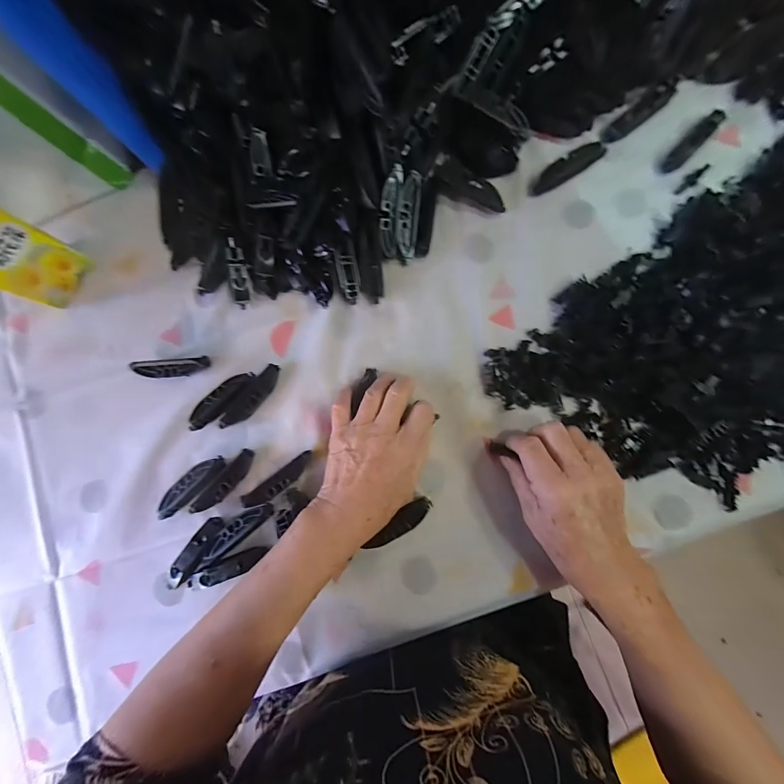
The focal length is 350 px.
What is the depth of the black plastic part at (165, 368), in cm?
36.2
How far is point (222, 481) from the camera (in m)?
0.337
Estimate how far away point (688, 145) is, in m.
0.338
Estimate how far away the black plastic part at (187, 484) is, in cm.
34.9
